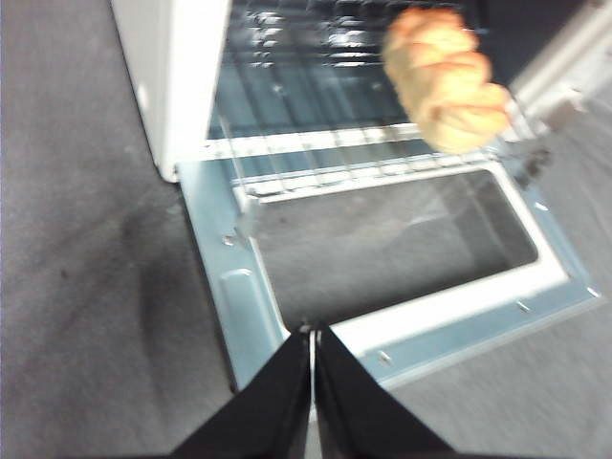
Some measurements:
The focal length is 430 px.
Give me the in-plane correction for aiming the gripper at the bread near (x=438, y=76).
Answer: Jog 3.2 inches to the right and 2.6 inches up.
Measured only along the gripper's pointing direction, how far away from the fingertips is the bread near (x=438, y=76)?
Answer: 7.2 inches in the pointing direction.
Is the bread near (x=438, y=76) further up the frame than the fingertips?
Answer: Yes.
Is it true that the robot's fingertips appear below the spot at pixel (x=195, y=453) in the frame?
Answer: No.
